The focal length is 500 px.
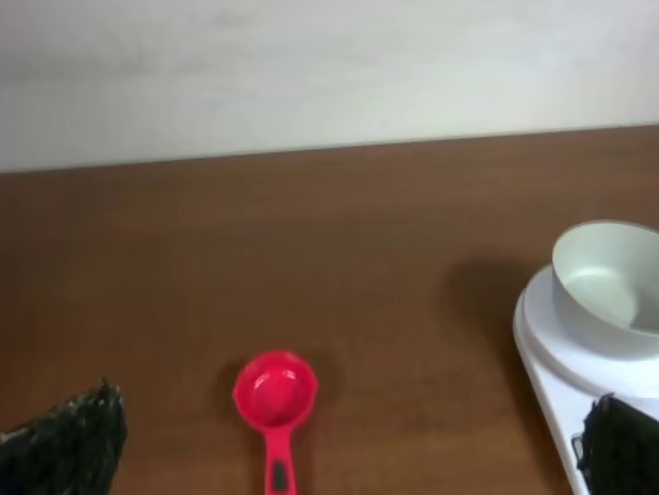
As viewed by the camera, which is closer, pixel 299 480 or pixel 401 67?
pixel 299 480

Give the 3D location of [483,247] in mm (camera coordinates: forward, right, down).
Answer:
(511, 162, 0)

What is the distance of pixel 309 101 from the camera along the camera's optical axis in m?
0.632

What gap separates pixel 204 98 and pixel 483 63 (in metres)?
0.354

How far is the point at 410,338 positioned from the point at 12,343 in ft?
1.124

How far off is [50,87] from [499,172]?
0.549 m

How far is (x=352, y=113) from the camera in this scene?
2.126ft

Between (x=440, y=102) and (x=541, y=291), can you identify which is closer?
(x=541, y=291)

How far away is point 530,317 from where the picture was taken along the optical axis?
38.8cm

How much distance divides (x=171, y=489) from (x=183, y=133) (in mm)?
442

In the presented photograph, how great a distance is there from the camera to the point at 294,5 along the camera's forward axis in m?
0.558

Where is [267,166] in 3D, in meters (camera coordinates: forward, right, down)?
(0.642, -0.079, -0.104)

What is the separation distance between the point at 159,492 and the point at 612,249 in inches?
15.65

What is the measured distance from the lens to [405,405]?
37.8 centimetres

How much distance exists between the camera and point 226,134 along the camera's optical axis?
0.652 metres

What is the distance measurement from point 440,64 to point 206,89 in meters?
0.293

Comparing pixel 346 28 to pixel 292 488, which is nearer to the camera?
pixel 292 488

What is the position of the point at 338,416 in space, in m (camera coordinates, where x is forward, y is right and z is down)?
(0.374, 0.007, 0.128)

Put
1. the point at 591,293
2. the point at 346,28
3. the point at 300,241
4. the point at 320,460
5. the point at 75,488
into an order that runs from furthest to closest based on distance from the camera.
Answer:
the point at 346,28 → the point at 300,241 → the point at 591,293 → the point at 320,460 → the point at 75,488

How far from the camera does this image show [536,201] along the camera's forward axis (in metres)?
0.569

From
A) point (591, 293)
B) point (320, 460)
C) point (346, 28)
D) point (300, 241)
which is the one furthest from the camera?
point (346, 28)

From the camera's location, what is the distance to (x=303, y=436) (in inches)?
14.29

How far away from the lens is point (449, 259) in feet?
1.638
